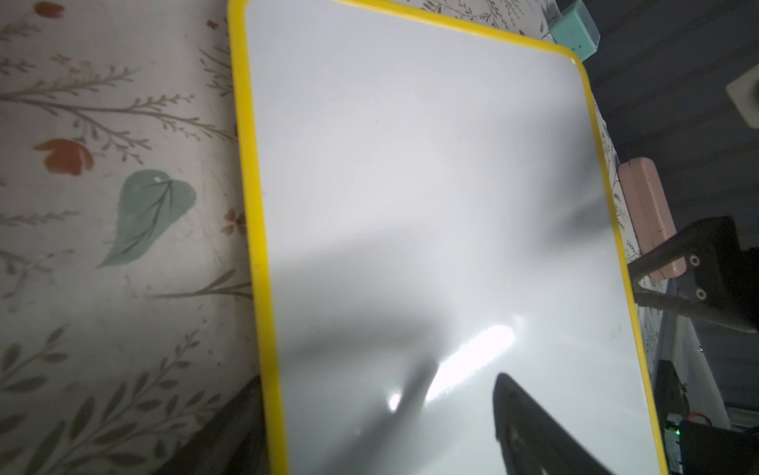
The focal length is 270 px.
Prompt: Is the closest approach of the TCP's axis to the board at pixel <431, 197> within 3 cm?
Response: No

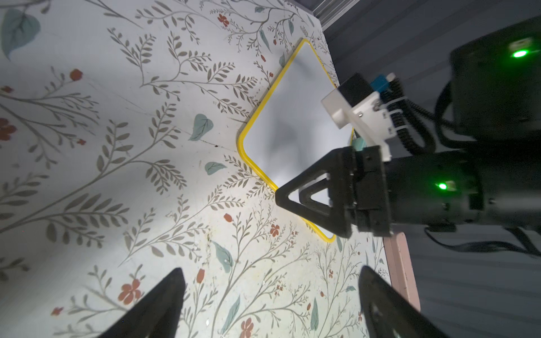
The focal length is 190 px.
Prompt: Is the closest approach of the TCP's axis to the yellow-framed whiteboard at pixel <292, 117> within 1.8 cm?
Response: No

